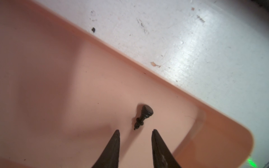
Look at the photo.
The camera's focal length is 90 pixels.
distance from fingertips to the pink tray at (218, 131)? 8.8 cm
